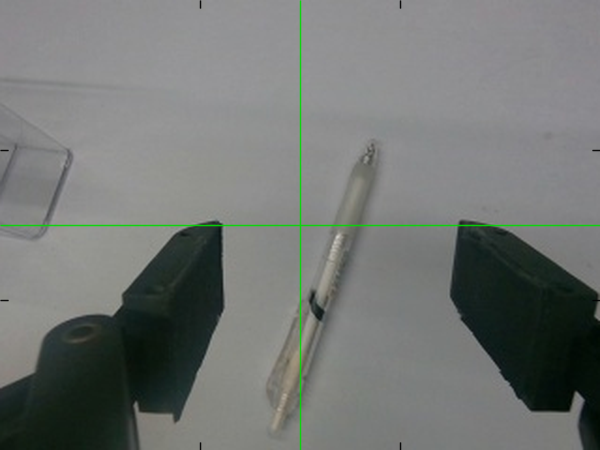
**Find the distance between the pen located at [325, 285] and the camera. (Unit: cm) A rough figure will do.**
19

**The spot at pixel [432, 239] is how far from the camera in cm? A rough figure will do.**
20

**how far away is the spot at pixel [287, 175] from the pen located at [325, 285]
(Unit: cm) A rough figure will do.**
7

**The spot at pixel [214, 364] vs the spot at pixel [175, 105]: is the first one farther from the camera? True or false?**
False

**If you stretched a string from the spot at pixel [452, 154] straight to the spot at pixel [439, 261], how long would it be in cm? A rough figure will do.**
6

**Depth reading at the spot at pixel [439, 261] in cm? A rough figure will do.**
19

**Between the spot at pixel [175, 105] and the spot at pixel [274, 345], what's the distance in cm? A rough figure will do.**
15

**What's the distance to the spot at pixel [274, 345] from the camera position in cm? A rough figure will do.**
20

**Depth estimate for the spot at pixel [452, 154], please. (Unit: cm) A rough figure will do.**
21

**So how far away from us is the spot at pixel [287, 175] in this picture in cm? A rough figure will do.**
22

